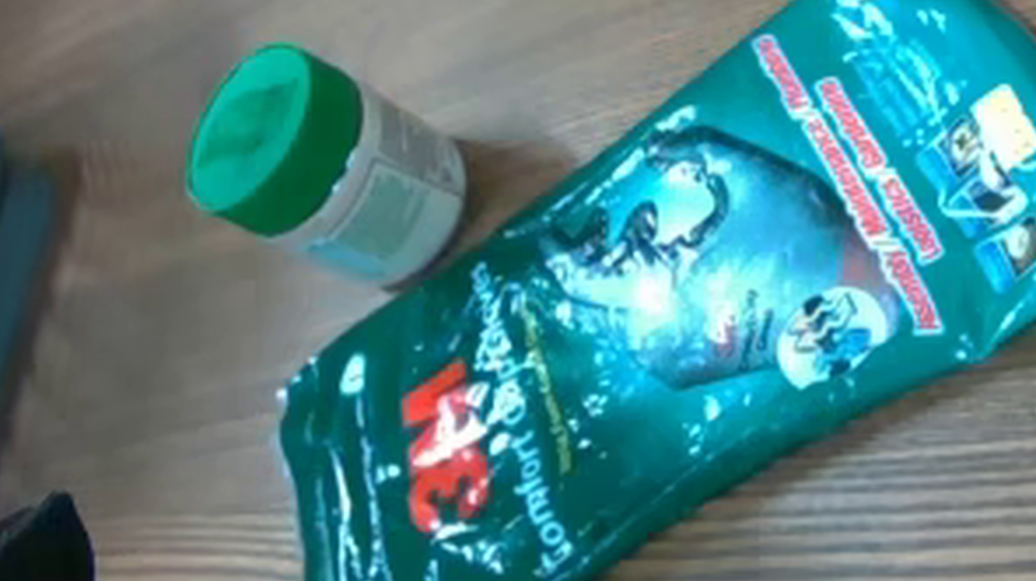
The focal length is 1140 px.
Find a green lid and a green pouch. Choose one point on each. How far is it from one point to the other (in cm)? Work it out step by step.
Green lid: pixel (278, 131), depth ≈ 38.0 cm
Green pouch: pixel (852, 208), depth ≈ 32.1 cm
Gap in the image plane ≈ 18.2 cm
Depth gap = 38.0 - 32.1 = 5.9 cm
Distance = √(gap in the image plane² + depth gap²) = √(18.2² + 5.9²) = 19.1 cm
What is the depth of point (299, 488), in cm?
39.9
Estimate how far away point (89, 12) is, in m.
0.733
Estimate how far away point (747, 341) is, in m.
0.323
